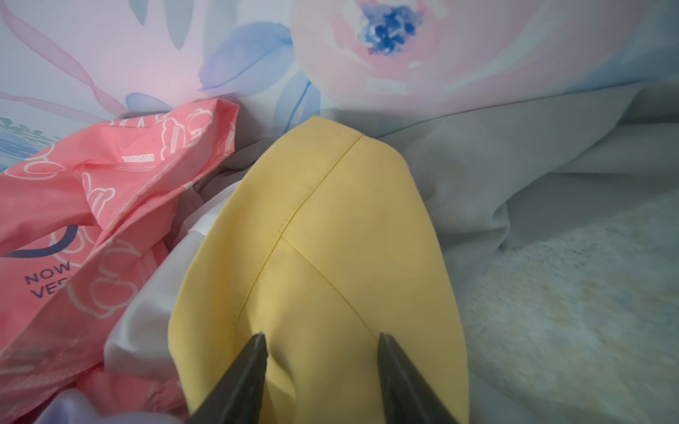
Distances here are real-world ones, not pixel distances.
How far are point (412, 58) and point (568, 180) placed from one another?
10.3 cm

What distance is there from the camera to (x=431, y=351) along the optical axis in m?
0.097

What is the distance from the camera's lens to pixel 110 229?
122 mm

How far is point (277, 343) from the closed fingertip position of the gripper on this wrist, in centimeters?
1.8

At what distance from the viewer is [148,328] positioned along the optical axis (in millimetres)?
119

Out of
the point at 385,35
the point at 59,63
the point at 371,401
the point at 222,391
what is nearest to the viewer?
the point at 222,391

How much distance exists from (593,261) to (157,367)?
0.749 ft

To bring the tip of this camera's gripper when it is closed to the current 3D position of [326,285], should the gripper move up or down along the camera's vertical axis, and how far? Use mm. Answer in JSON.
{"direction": "up", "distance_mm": 21}

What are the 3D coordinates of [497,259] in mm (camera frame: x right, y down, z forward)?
(101, 26, 136)

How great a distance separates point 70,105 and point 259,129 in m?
0.182

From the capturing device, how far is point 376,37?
11.6cm

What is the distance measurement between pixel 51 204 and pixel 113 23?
15.9cm

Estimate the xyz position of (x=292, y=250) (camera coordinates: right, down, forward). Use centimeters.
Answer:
(-1.4, 1.8, 11.4)

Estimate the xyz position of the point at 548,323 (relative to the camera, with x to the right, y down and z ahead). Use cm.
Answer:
(11.5, 5.3, 12.0)

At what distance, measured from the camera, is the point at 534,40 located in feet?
0.347

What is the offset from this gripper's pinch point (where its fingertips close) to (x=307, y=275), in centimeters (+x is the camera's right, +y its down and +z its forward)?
(-0.5, -2.4, 1.1)

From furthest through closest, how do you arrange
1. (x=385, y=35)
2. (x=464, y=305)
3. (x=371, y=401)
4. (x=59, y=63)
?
1. (x=59, y=63)
2. (x=464, y=305)
3. (x=385, y=35)
4. (x=371, y=401)

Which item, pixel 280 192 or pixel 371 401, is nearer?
pixel 371 401

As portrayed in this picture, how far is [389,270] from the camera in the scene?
0.344 ft

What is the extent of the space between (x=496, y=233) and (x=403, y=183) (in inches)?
2.15

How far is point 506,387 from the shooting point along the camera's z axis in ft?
0.396

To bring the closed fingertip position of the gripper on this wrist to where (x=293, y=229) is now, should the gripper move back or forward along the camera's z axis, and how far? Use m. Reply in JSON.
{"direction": "forward", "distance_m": 0.024}

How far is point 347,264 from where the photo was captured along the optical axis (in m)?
0.105

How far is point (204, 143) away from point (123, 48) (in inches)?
2.80

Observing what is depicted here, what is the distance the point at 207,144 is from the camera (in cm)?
15.9

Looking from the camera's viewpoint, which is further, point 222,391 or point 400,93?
point 400,93

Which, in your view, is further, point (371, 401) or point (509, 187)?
point (509, 187)
